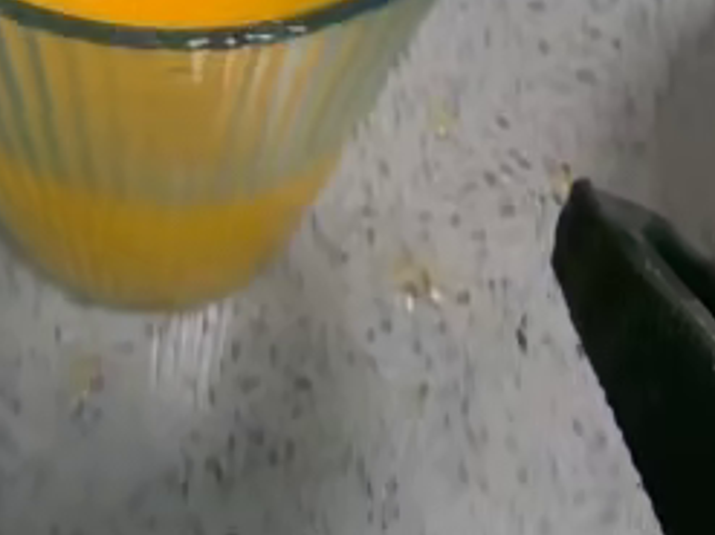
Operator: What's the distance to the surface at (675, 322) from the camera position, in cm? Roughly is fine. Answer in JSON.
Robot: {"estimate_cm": 10}
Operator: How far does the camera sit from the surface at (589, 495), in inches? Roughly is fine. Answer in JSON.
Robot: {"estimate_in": 8}
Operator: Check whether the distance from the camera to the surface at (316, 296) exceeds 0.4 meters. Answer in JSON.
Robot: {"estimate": false}
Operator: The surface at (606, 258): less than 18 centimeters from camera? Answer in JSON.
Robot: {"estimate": true}
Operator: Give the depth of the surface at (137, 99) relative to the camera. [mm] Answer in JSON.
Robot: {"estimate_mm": 104}
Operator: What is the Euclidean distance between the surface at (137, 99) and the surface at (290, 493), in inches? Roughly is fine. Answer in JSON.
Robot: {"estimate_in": 4}
